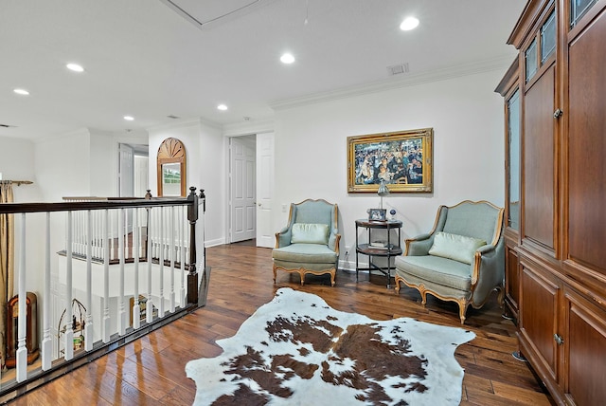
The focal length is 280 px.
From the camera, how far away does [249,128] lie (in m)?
5.71

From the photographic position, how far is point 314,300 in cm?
280

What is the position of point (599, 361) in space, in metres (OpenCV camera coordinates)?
(1.10, 0.59, 1.02)

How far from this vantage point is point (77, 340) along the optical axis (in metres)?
4.78

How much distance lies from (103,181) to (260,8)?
628 cm

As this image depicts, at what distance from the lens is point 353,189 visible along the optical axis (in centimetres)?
394

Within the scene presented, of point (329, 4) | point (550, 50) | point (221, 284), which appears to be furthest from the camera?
point (221, 284)

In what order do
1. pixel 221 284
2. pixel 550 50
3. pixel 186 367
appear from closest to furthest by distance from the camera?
pixel 550 50, pixel 186 367, pixel 221 284

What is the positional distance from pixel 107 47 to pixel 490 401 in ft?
13.8

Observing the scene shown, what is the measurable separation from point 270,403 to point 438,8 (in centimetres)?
302

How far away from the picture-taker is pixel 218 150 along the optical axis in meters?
5.93

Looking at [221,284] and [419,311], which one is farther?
[221,284]

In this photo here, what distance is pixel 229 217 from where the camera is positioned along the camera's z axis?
6062 mm

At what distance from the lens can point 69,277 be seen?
66.5 inches

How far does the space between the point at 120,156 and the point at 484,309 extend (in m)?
7.95

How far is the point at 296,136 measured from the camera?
14.4 feet

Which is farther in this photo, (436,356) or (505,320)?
(505,320)

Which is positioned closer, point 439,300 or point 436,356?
point 436,356

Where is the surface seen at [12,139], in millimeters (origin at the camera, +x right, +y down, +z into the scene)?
(-7385, -1602, 7008)

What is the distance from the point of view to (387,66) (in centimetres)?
329

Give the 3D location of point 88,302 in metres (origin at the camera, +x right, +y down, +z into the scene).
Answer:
(-1.38, 0.64, 1.77)

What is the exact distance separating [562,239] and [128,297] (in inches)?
214

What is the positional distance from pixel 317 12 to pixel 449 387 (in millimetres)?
2823
